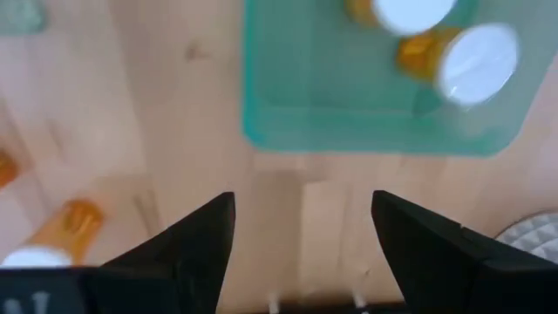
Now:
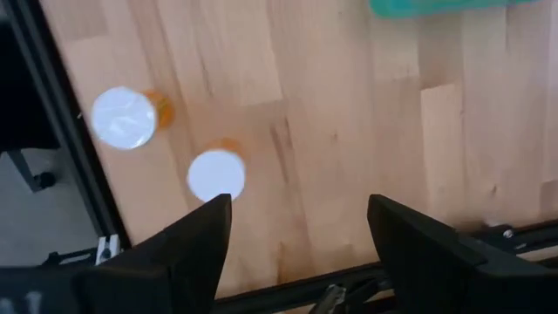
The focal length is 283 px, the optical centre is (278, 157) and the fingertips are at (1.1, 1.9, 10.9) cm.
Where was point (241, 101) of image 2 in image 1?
[99, 168]
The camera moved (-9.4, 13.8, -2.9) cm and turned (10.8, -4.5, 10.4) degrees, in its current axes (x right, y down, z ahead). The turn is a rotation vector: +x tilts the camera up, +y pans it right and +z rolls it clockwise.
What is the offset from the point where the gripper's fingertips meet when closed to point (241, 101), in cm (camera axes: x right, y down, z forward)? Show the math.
In image 1: (99, 168)
Lens distortion: small
With the camera's turn undone = (99, 168) rotated by (-10.8, 4.5, -10.4) degrees = (133, 251)
Parallax in y = 251 − 101 = 150 px
Pixels from centre = 251 − 157 = 94 px
Depth = (focal length × move down − pixels from centre × move ahead) ÷ parallax = (283 × 13.8 − 94 × (-2.9)) ÷ 150 = (3905.4 − (-272.6)) ÷ 150 = 4178 ÷ 150 = 27.9 cm
Right of the camera = (x − centre x) × depth ÷ focal length = (241 − 278) × 27.9 ÷ 283 = -3.6 cm
Down from the camera = (y − centre y) × depth ÷ focal length = (101 − 157) × 27.9 ÷ 283 = -5.5 cm
Offset = (right, down, depth) − fingertips = (-3.6, -5.5, 27.9) − (1.1, 1.9, 10.9) = (-4.7, -7.4, 17.0) cm
Between the fingers? no
